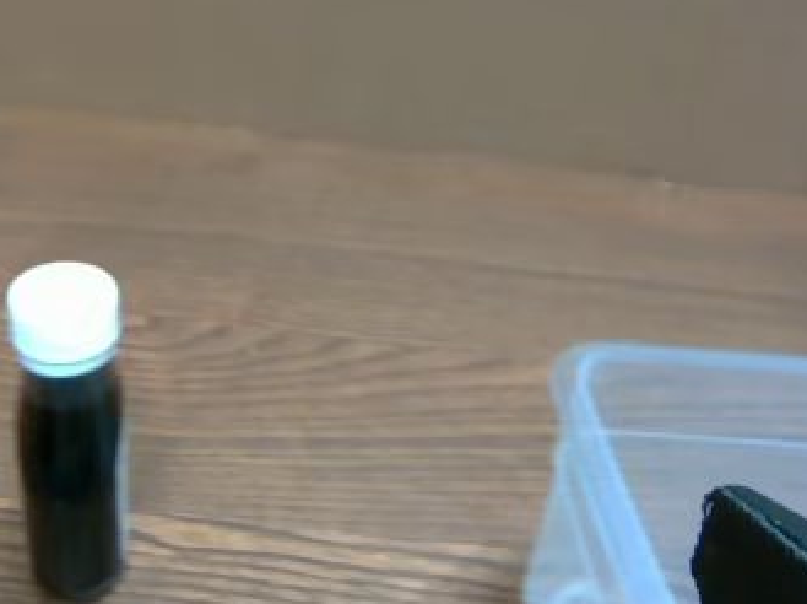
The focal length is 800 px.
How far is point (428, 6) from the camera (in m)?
0.560
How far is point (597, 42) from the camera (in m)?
0.566
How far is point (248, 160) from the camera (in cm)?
57.6
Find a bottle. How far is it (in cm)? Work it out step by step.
Pixel: (62, 295)
Edge pixels: (19, 435), (124, 430)
Span in the image = √((124 − 19)² + (435 − 430)²) = 105 px
True span ≈ 3.0 cm
Distance = focal length × true span / span in the image = 800 × 3.0 / 105 = 22.9 cm
